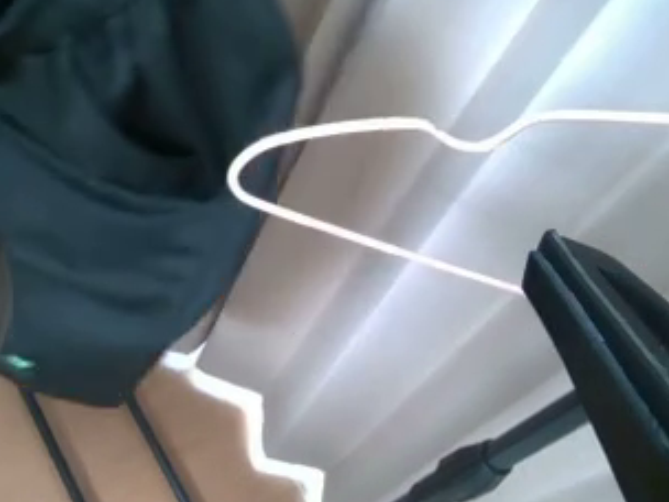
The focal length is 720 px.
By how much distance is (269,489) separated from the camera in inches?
50.24

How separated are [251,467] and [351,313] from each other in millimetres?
415

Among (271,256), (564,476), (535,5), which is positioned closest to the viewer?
(535,5)

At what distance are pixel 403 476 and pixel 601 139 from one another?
0.575 metres

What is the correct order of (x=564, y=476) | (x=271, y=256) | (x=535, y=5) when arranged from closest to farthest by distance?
(x=535, y=5)
(x=564, y=476)
(x=271, y=256)

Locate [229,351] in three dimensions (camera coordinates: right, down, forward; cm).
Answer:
(-20.3, 19.4, 137.5)

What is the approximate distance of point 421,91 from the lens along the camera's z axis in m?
0.844

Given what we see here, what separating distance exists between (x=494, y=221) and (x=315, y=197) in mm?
275

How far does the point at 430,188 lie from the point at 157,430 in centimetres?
69.4

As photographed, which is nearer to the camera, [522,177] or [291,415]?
[522,177]

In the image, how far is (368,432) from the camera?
1187mm

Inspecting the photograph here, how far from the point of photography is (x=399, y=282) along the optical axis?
0.949 meters

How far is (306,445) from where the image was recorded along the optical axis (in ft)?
4.339

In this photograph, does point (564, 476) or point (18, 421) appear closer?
point (564, 476)

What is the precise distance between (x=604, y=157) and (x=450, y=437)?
16.75 inches

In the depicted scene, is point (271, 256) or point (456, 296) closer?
point (456, 296)

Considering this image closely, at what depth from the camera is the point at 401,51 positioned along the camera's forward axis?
818 mm

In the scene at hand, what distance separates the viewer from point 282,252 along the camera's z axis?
111.9 cm

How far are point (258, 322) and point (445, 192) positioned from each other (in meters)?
0.530

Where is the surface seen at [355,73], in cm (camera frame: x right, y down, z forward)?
(2.1, -20.4, 85.9)

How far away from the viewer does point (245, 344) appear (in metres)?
1.337

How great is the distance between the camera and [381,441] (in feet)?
3.759

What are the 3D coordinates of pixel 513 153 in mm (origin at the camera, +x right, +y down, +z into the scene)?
(175, -96, 757)
